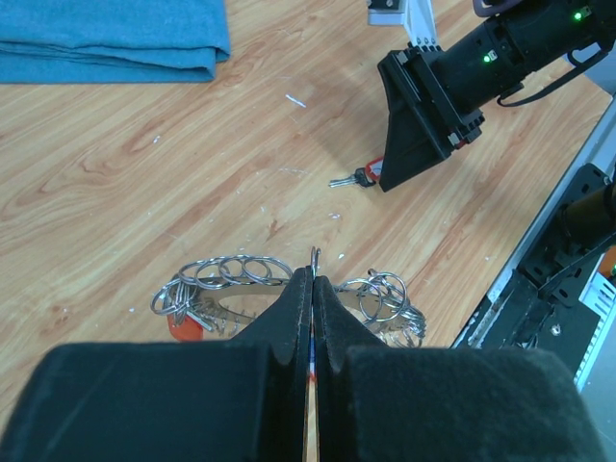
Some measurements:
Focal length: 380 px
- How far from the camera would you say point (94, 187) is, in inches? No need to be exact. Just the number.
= 14
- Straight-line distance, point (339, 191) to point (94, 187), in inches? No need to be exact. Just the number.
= 9
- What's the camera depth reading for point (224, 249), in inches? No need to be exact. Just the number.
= 14
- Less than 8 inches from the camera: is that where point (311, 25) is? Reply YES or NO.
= NO
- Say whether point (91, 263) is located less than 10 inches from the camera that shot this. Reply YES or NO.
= NO
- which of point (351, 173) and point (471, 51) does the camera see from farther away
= point (351, 173)
